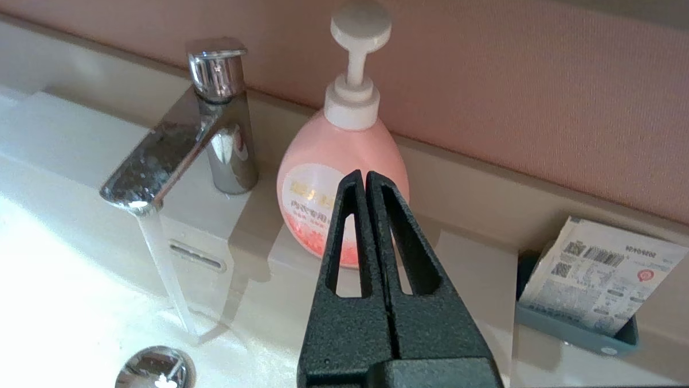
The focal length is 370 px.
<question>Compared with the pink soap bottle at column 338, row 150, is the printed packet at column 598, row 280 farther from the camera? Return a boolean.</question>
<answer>True</answer>
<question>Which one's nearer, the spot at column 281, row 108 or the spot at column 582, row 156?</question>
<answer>The spot at column 582, row 156</answer>
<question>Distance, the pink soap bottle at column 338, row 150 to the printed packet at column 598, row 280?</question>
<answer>10.4 inches</answer>
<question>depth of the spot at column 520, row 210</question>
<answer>13.0 inches</answer>
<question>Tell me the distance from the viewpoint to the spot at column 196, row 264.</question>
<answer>14.8 inches</answer>
